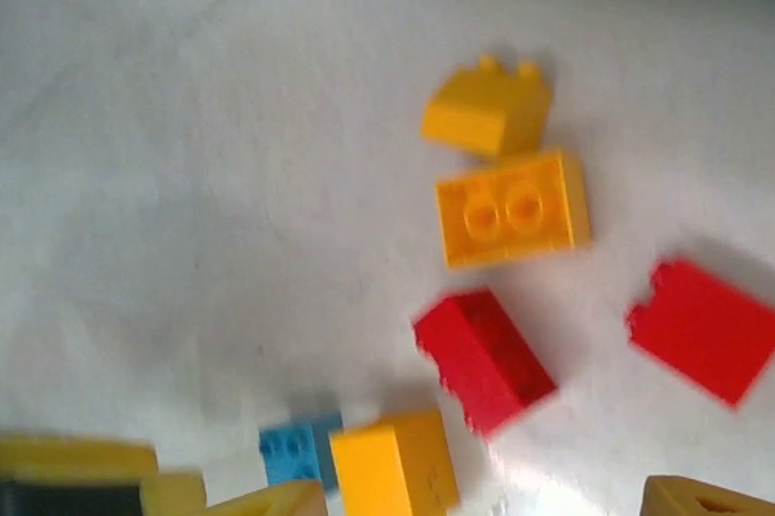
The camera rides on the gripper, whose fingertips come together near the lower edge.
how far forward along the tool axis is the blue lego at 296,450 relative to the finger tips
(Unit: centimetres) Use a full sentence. Along the gripper's pointing direction, the blue lego at 296,450 lies ahead of the fingertips by 13 centimetres.
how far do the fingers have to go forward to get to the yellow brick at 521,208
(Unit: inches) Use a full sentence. The forward offset of the yellow brick at 521,208 from the gripper's fingertips along the gripper's pointing direction is 5 inches.
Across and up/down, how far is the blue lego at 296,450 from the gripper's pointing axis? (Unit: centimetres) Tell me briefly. Move 8 centimetres left and 11 centimetres down.
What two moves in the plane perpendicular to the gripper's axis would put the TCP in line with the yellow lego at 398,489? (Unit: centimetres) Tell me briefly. Move 3 centimetres left and 9 centimetres down.
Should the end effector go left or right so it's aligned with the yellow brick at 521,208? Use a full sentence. From the hand's current position, the yellow brick at 521,208 is to the right.
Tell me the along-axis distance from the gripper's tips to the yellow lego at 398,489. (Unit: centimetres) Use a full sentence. Moving straight along its axis, the tool tip reaches the level of the yellow lego at 398,489 after 9 centimetres.
